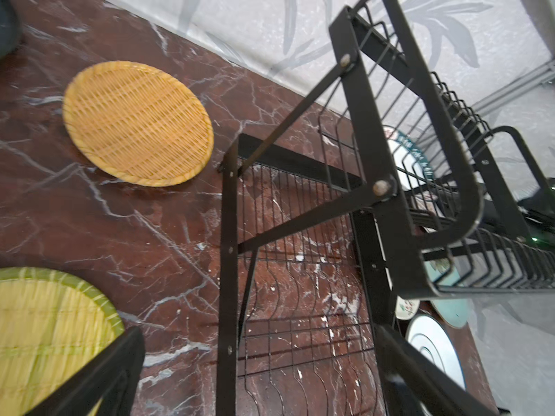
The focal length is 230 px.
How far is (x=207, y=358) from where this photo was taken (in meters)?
0.269

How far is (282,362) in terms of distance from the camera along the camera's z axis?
32.2 cm

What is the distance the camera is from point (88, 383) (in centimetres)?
6.3

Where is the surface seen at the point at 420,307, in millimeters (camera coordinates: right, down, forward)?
(324, 214, 562)

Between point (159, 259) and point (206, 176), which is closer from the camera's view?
point (159, 259)

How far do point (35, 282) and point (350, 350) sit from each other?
424 millimetres

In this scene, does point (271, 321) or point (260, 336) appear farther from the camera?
point (271, 321)

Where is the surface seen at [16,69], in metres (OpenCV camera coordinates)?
(-0.305, -0.151, 0.247)

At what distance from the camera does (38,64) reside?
263 millimetres

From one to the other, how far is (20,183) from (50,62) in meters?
0.160

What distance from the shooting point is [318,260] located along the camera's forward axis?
0.425 m

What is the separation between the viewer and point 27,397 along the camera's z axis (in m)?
0.173

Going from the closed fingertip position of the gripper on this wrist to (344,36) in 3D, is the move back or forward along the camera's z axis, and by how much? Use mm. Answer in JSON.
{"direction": "forward", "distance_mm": 81}

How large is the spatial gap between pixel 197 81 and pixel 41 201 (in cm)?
28.5

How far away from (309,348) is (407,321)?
269 mm

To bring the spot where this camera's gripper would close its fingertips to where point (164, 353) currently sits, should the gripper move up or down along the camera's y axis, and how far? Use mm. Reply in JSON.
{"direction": "down", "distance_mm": 99}

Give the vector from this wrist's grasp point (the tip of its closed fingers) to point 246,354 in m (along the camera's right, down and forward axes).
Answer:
(-0.032, 0.124, 0.199)

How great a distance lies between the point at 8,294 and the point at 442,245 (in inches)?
12.35

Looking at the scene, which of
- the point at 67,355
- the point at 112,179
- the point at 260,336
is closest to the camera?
the point at 67,355

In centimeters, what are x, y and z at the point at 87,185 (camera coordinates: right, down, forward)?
(-22.0, -2.4, 25.3)

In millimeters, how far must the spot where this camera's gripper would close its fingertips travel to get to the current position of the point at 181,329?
214

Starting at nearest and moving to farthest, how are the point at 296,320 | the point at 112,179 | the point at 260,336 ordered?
the point at 112,179
the point at 260,336
the point at 296,320

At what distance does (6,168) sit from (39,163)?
25mm

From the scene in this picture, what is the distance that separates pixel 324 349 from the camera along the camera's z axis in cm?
37.1

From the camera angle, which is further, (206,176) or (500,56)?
(500,56)

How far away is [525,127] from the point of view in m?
0.674

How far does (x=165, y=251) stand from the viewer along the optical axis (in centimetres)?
28.0
